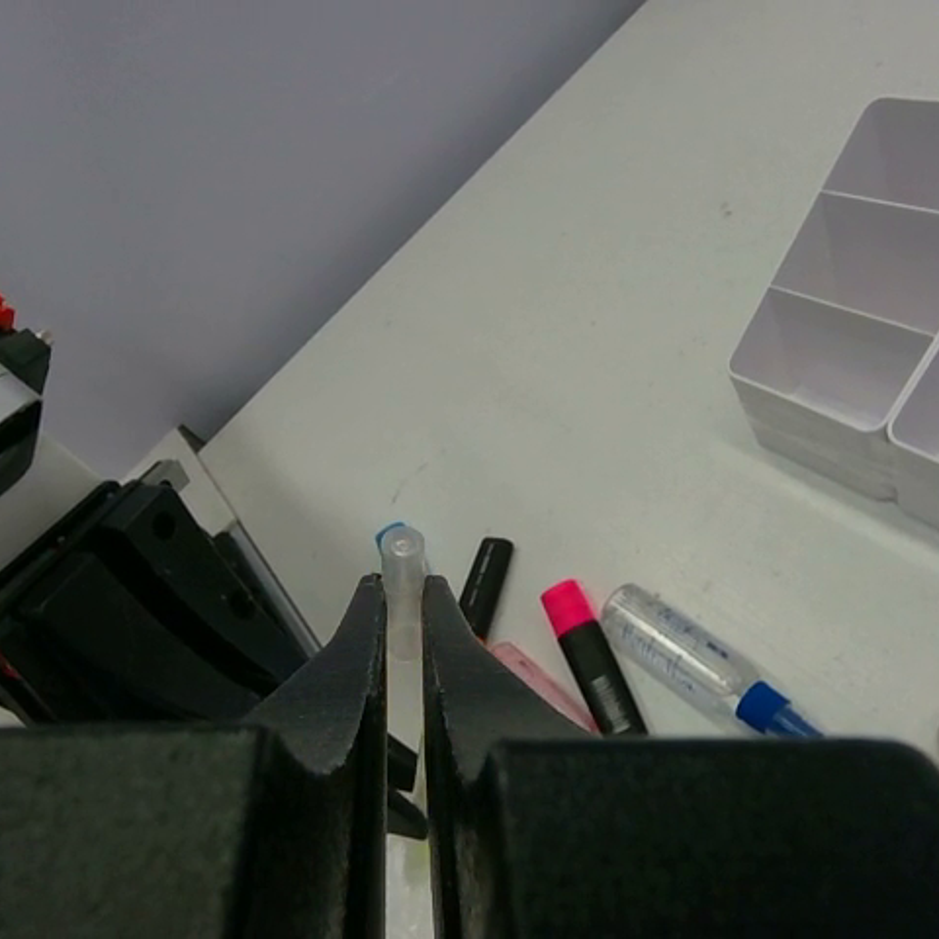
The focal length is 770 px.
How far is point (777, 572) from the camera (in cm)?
42.8
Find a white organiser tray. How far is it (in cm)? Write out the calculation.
Position in the image: (881, 353)
Edges: (878, 100), (878, 497)
Size in pixels = 497 - 100 = 397 px
Real size ≈ 20.7 cm
Depth = focal length × real size / size in pixels = 770 × 20.7 / 397 = 40.1 cm
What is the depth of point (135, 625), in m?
0.203
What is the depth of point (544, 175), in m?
0.744
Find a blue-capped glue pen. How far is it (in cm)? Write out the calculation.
Position in the image: (650, 634)
Edges: (691, 700), (727, 648)
Size in pixels = √((727 - 691)² + (700 - 648)²) = 63 px
Real size ≈ 3.4 cm
Depth = focal length × real size / size in pixels = 770 × 3.4 / 63 = 41.6 cm
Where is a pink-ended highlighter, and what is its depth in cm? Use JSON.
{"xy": [572, 617], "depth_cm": 45.9}
